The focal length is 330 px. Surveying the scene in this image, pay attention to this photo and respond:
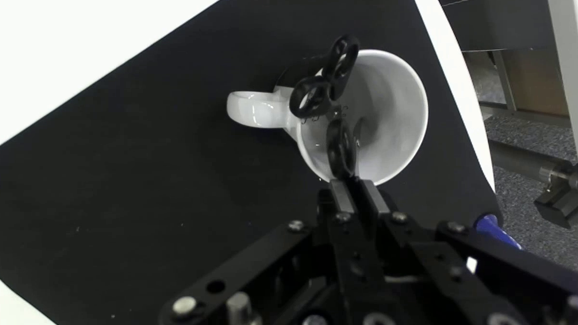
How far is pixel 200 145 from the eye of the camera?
0.939 ft

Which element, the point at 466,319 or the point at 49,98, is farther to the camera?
the point at 49,98

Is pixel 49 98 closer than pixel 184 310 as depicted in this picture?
No

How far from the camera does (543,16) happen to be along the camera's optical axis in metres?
0.391

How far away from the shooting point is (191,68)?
0.268m

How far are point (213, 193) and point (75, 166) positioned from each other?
0.373 feet

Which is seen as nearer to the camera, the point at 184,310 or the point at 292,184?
the point at 184,310

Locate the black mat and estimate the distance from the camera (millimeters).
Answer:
(153, 181), 285 millimeters

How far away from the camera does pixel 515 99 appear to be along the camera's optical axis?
0.677m

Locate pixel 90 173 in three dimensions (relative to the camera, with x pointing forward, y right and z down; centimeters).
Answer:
(27.2, -16.5, 0.9)

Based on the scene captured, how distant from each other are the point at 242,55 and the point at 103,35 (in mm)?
105

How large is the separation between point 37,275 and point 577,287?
1.183 ft

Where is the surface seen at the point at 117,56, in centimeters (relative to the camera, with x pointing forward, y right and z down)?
(25.3, -13.3, -8.2)

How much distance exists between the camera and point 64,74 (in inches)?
9.79

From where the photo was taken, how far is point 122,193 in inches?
11.11

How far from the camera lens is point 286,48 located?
0.280 meters

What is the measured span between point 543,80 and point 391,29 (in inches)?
18.89

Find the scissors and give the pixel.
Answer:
[332, 145]

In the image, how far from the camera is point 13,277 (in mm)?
281

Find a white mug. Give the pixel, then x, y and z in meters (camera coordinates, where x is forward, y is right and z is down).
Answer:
(386, 110), at (0.254, 0.075, -0.041)
